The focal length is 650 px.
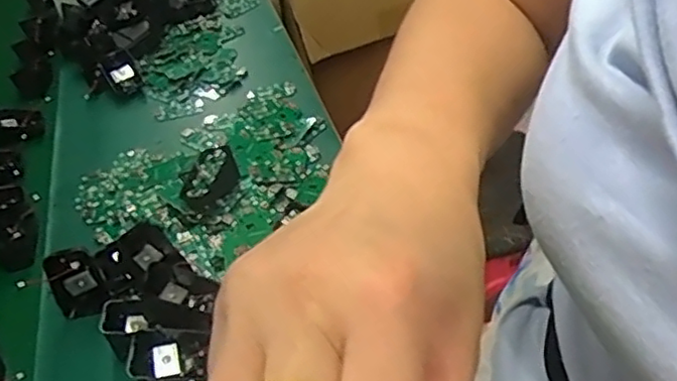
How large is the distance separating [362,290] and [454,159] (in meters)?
0.08

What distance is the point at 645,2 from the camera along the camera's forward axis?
149 mm

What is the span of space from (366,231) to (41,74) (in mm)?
984

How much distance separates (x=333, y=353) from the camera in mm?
151

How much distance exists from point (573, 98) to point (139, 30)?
0.91 m

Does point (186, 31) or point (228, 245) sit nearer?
point (228, 245)

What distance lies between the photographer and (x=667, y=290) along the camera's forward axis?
161 mm

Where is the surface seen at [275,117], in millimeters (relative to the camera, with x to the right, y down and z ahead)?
(-80, -93, 829)

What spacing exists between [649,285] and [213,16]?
100.1 cm

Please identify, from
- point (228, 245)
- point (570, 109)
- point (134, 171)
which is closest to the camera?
point (570, 109)

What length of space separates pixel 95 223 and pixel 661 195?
25.77 inches

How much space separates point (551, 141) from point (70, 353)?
533 mm

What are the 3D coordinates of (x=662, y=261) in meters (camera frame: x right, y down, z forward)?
(0.082, 0.018, 0.163)

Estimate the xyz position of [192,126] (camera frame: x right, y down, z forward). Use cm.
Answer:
(-18.7, -8.2, 83.3)

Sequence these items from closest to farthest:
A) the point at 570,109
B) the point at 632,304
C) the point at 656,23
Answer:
1. the point at 656,23
2. the point at 632,304
3. the point at 570,109

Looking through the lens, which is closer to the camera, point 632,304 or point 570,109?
point 632,304

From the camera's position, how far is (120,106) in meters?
0.90

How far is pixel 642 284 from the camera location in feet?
0.55

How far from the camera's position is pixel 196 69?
0.94 metres

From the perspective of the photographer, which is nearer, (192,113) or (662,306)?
(662,306)

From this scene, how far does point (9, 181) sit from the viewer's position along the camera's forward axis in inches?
30.74

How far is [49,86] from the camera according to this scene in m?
1.04

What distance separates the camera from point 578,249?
18.8cm
